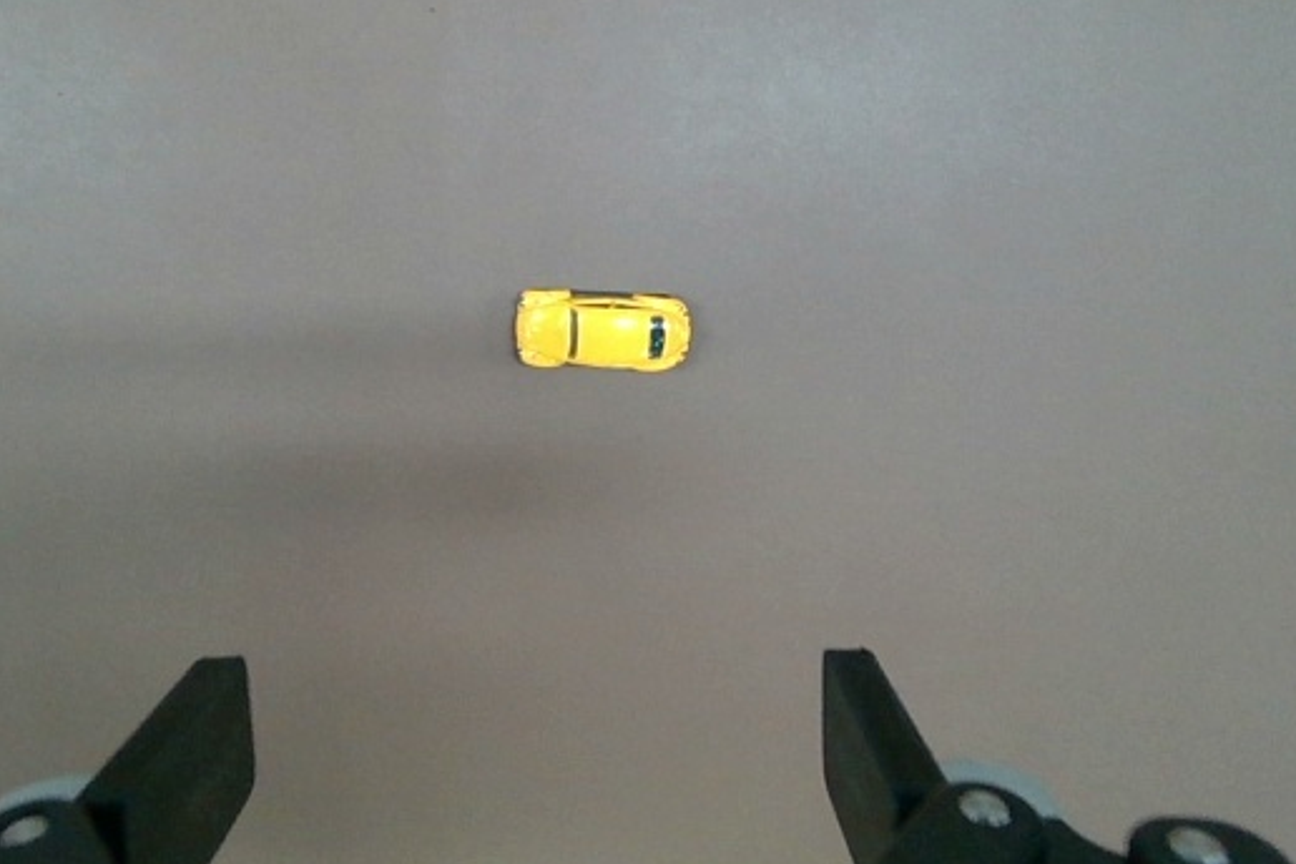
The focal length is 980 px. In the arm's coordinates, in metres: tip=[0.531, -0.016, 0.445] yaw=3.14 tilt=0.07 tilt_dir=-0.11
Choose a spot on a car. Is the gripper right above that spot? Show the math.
Car: at (604, 330)
Spot straight below the gripper: (626, 339)
Error right in the picture: about -0.013 m
Error up in the picture: about 0.006 m
Picture right, in the arm's axes = (cos(yaw), sin(yaw)) = (cos(3.14), sin(3.14)) = (-1.000, 0.002)
Picture up, in the arm's axes = (-sin(yaw), cos(yaw)) = (-0.002, -1.000)
Move = error right * picture right + error up * picture up = -0.013 * (-1.000, 0.002) + 0.006 * (-0.002, -1.000) = (0.013, -0.006) m
Target = tip + move = (0.531, -0.016) + (0.013, -0.006) = (0.544, -0.022) m
Length of the move = sqrt(0.013^2 + (-0.006)^2) = 0.014 m
Lined up (within 0.02 m)? 0.014 < 0.02, so yes
